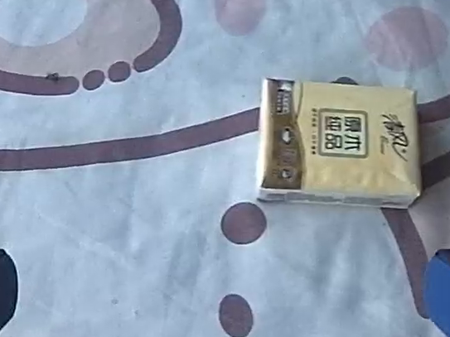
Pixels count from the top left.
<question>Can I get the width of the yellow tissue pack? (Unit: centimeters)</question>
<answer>7.4 cm</answer>
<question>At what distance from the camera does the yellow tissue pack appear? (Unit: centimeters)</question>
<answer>27.5 cm</answer>
